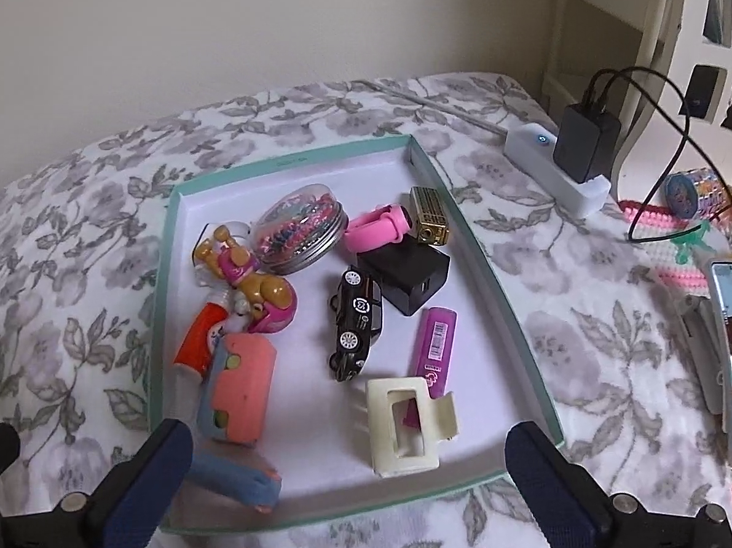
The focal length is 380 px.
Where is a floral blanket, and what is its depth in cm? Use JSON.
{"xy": [23, 320], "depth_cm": 29.6}
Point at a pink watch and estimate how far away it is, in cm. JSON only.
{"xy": [374, 229], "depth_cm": 23.8}
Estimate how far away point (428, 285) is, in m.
0.245
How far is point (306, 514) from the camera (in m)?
0.194
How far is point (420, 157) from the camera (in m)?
0.322
